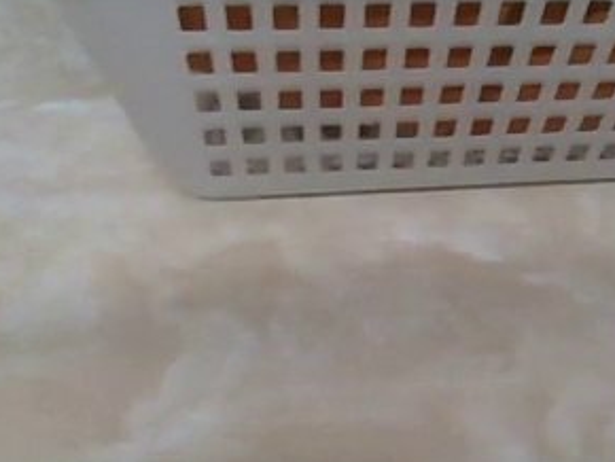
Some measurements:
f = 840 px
Of the two, the spot at (484, 208) and the spot at (141, 39), the one nearest the camera is the spot at (141, 39).
The camera sees the spot at (90, 28) at a depth of 205 millimeters.
The z-distance from the camera to the spot at (113, 268) is 247 millimeters.
The actual distance between the spot at (113, 268) and the spot at (359, 119) is close to 82 millimeters.
